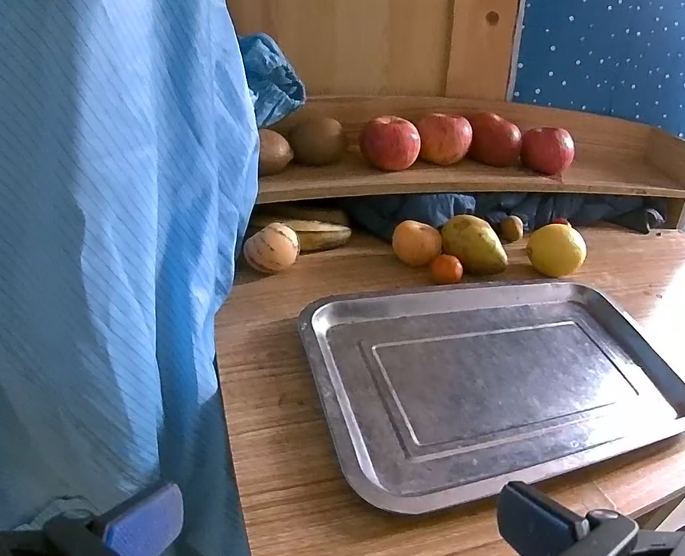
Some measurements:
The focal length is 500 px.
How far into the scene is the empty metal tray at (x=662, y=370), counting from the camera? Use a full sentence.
In this image, the depth of the empty metal tray at (x=662, y=370) is roughly 0.414 m.
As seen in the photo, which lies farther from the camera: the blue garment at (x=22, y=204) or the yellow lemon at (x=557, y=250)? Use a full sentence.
As for the blue garment at (x=22, y=204) and the yellow lemon at (x=557, y=250), the farther away is the yellow lemon.
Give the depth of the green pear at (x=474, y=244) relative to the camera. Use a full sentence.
The distance between the lens and the green pear at (x=474, y=244) is 0.500 m.
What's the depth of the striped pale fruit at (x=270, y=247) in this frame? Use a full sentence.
The striped pale fruit at (x=270, y=247) has a depth from the camera of 0.472 m.
